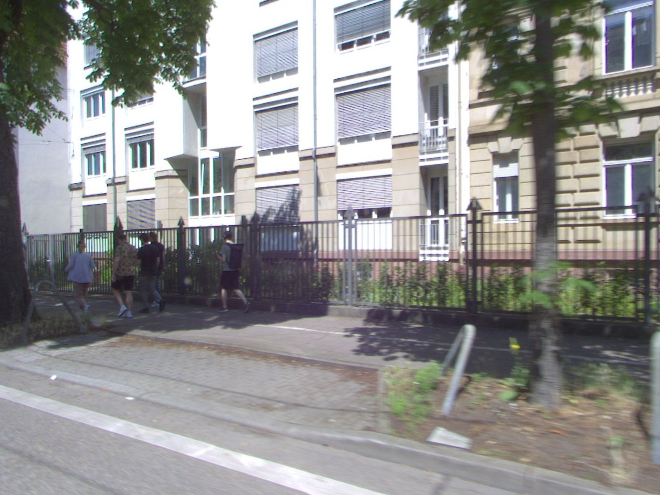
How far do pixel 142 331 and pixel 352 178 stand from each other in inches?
379

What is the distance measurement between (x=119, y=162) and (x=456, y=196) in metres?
17.1

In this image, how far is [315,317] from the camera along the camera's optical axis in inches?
373

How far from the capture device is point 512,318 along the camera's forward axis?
791cm

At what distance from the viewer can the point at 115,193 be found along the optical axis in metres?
22.9

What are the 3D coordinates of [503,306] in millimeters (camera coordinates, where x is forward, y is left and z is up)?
(9635, -3659, -1189)

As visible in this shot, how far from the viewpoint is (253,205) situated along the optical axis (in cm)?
1842

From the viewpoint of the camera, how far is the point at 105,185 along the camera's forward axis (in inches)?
941

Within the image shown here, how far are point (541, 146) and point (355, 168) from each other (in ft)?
40.5

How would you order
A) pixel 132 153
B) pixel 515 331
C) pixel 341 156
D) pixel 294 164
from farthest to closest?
pixel 132 153 > pixel 294 164 > pixel 341 156 > pixel 515 331

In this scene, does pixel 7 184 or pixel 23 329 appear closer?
pixel 23 329

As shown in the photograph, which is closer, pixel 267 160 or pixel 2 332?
pixel 2 332

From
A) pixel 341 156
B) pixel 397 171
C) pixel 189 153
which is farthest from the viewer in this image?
pixel 189 153

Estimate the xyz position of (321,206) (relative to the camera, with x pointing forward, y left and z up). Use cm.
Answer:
(1677, 31, 143)

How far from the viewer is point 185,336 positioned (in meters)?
7.82

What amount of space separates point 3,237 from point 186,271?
177 inches

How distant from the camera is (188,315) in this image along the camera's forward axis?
10012 mm

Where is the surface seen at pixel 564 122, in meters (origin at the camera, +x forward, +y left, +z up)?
(3.96, -2.02, 1.03)

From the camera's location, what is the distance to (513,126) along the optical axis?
447 cm

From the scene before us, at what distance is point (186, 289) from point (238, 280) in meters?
2.45

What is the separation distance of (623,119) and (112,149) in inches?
948

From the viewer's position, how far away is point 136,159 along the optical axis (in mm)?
26183

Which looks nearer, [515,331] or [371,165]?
[515,331]
